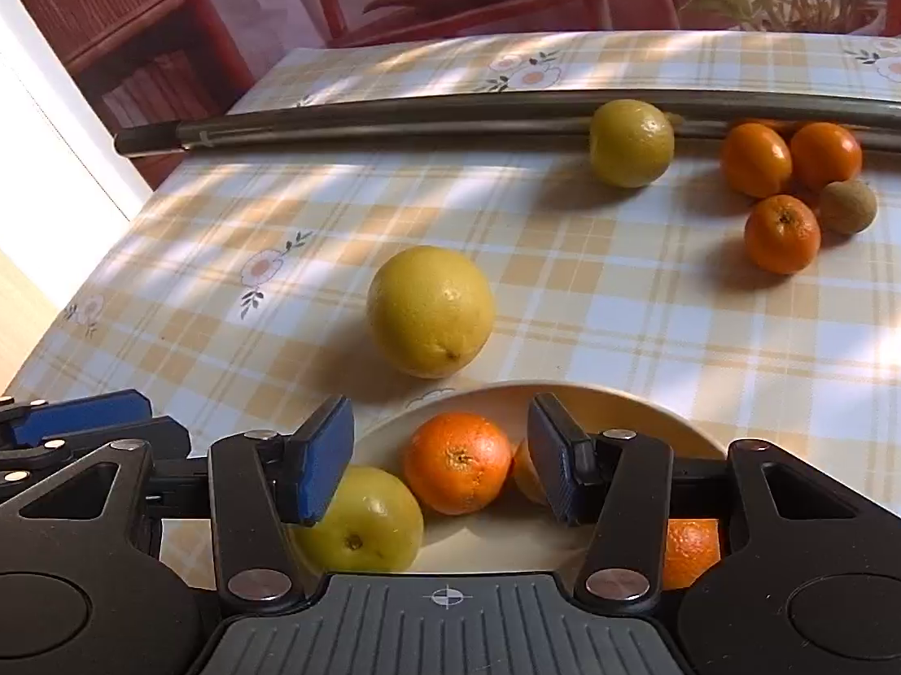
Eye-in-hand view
For my lab report, what is the width of the orange at (459, 461) in cm? Format: JSON
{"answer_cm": 4.0}
Is the brown fruit at (846, 207) or is the yellow-green fruit at (362, 520) the farther one from the camera? Format: JSON
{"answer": "brown fruit"}
Please tell me the depth of the cream plate at (631, 402) as seen from the camera. I need it in cm. Format: JSON
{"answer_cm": 20.7}
